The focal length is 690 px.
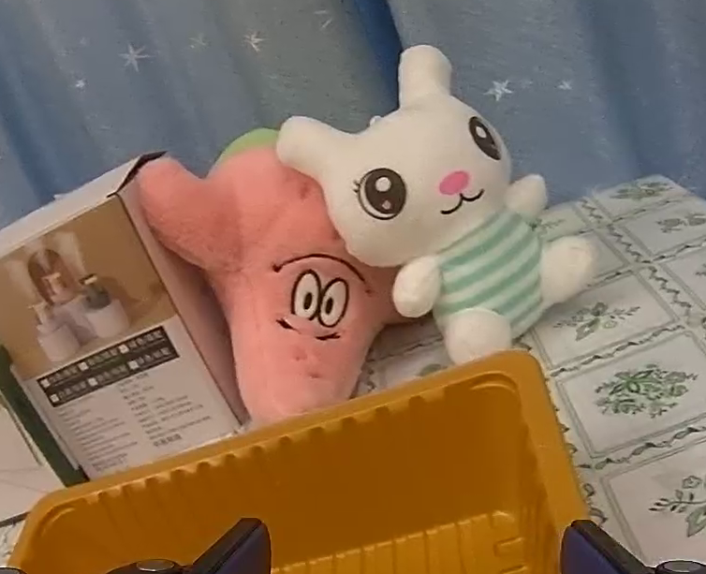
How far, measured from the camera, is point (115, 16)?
65.6cm

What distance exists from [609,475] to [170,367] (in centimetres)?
28.8

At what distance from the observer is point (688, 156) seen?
0.612 metres

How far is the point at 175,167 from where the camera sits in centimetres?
44.3

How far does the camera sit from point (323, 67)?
0.570 m

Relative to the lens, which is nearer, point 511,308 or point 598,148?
point 511,308

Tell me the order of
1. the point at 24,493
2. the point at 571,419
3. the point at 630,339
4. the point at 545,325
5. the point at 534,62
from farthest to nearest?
the point at 534,62
the point at 24,493
the point at 545,325
the point at 630,339
the point at 571,419

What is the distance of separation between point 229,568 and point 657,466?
0.796 ft

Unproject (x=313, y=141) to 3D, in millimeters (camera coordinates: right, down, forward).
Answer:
(-25, -88, 416)

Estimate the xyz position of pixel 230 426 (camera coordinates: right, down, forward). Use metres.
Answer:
(-0.085, 0.095, 0.472)

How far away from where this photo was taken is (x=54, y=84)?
72.1 cm

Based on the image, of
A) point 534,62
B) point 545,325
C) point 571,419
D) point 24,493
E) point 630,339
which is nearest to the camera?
point 571,419

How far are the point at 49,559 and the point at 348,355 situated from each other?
0.215 m

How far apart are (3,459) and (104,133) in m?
0.382

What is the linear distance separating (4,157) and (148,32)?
0.251m

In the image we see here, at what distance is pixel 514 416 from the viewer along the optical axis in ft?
0.889

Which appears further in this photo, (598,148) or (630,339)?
(598,148)

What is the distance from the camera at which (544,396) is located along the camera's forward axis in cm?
25.7

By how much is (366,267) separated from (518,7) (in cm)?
26.5

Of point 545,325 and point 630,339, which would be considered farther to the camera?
point 545,325

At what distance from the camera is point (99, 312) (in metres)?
0.437

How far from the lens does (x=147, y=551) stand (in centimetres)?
32.9

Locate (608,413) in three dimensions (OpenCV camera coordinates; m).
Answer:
(0.128, 0.062, 0.333)
